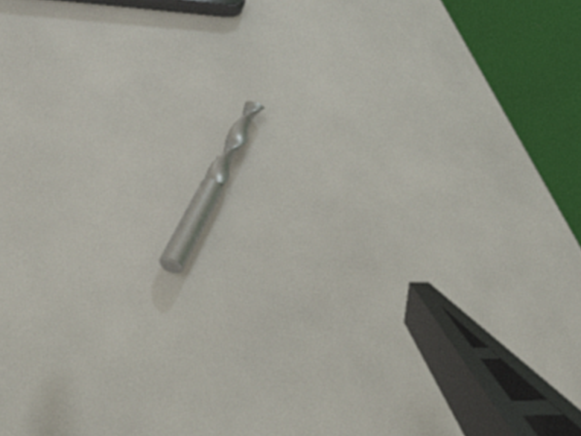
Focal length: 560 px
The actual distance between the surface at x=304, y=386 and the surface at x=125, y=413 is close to 65 mm.
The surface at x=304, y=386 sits 203 mm from the camera.
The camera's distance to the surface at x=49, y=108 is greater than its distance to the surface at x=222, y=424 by 35 mm.
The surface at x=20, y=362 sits 169 mm from the camera.
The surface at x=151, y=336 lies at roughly 190 mm from the camera.
